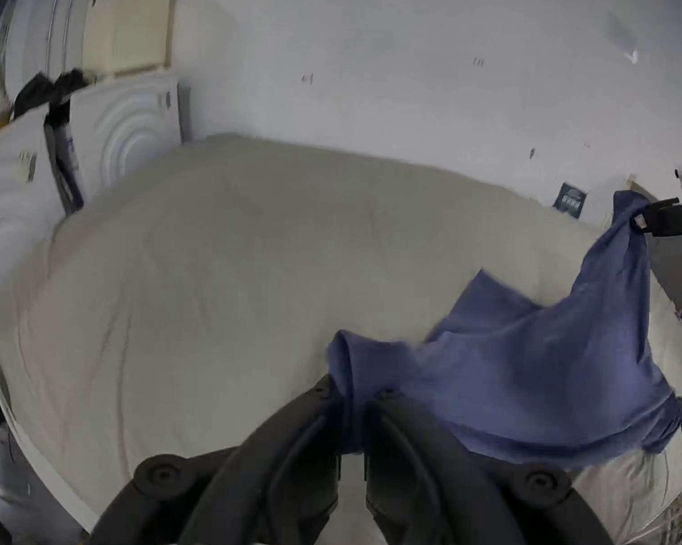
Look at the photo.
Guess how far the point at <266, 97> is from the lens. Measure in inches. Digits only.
35
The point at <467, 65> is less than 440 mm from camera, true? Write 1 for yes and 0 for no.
0
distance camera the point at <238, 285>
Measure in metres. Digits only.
0.33
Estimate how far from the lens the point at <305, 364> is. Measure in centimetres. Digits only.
26
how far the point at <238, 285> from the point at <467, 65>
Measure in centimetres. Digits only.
105
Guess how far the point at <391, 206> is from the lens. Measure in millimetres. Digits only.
556
